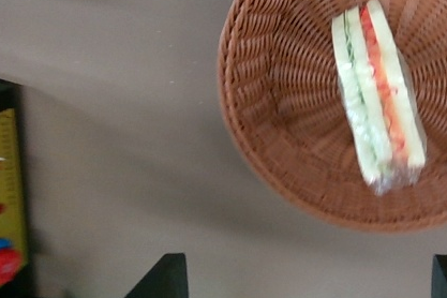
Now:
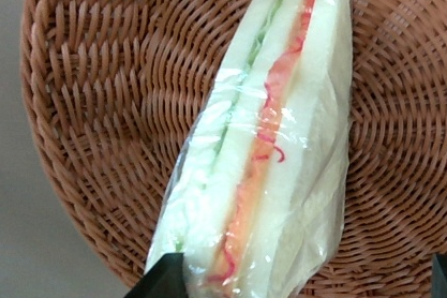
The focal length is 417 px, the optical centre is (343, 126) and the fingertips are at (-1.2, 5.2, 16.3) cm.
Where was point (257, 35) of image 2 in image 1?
[348, 44]
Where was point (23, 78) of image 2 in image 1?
[225, 114]
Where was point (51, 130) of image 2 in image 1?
[245, 135]
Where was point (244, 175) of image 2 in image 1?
[383, 105]
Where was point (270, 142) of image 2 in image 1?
[386, 87]
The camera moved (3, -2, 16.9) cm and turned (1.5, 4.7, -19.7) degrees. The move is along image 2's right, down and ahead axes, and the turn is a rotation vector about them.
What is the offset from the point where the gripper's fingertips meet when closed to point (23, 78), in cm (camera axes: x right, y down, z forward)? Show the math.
In image 1: (225, 114)
Lens distortion: small
Without the rotation = (225, 114) rotated by (-1.5, -4.7, 19.7) degrees = (197, 79)
Disparity in x = 197 - 23 = 174 px
Pixels from centre = 197 - 343 = -146 px
Depth = (focal length · move right - pixels from centre · move ahead) / disparity = (417 · 3 - (-146) · 16.9) / 174 = (1251 - (-2467.4)) / 174 = 3718.4 / 174 = 21.4 cm
Right of the camera ≈ -16.6 cm
Down from the camera ≈ -2.5 cm
From the fingertips = (right, down, depth) - fingertips = (-16.6, -2.5, 21.4) - (-1.2, 5.2, 16.3) = (-15.4, -7.7, 5.1) cm
Is that point where the fingertips would close? no
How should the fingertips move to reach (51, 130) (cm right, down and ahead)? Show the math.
In image 1: (245, 135)
Lens distortion: small
Without the rotation = (245, 135) rotated by (-1.5, -4.7, 19.7) degrees = (210, 106)
Disparity in x = 210 - 51 = 159 px
Pixels from centre = 210 - 343 = -133 px
Depth = (focal length · move right - pixels from centre · move ahead) / disparity = (417 · 3 - (-133) · 16.9) / 159 = (1251 - (-2247.7)) / 159 = 3498.7 / 159 = 22.0 cm
Right of the camera = (x - centre x) · depth / focal length = (51 - 343) · 22.0 / 417 = -15.4 cm
Down from the camera = (y - centre y) · depth / focal length = (130 - 126) · 22.0 / 417 = 0.2 cm
From the fingertips = (right, down, depth) - fingertips = (-15.4, 0.2, 22.0) - (-1.2, 5.2, 16.3) = (-14.2, -5.0, 5.7) cm
Is that point where the fingertips would close? no
